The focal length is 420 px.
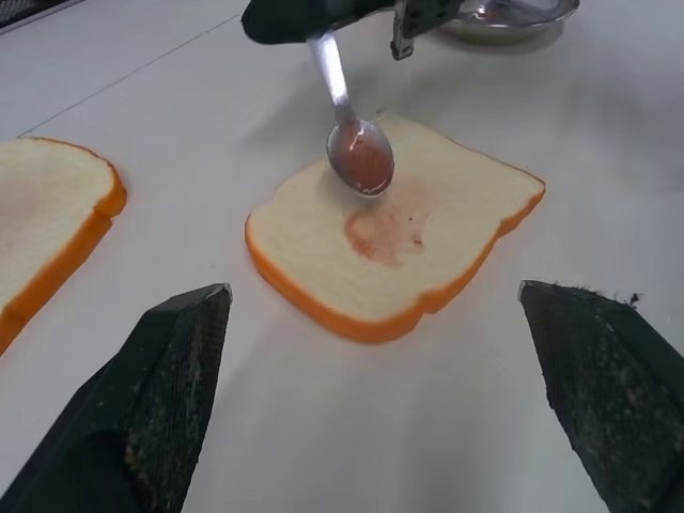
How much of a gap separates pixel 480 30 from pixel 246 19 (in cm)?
21.3

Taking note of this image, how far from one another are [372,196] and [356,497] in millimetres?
135

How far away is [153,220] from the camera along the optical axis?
0.719ft

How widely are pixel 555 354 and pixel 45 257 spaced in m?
0.208

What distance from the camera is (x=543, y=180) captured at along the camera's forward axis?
0.233 meters

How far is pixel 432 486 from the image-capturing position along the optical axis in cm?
13.8

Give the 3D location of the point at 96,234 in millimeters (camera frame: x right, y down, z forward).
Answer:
(-122, -13, 209)

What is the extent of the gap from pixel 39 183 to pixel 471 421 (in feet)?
0.785

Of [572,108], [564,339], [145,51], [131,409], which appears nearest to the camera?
[131,409]

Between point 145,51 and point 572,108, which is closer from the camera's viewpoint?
point 572,108

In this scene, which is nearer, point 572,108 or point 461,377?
point 461,377

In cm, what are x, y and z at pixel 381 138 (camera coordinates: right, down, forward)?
(1.8, -5.6, 19.3)

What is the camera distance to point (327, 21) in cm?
18.4

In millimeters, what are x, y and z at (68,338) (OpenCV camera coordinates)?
(-116, 33, 178)

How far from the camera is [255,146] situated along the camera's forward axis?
255 mm

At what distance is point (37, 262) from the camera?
18.9cm

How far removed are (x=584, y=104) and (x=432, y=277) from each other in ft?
0.641

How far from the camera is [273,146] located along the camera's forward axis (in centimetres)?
25.5

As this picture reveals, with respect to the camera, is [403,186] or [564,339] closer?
[564,339]

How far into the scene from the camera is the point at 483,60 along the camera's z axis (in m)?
0.321

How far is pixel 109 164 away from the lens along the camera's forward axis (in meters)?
0.233

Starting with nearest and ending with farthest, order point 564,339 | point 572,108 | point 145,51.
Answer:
point 564,339, point 572,108, point 145,51
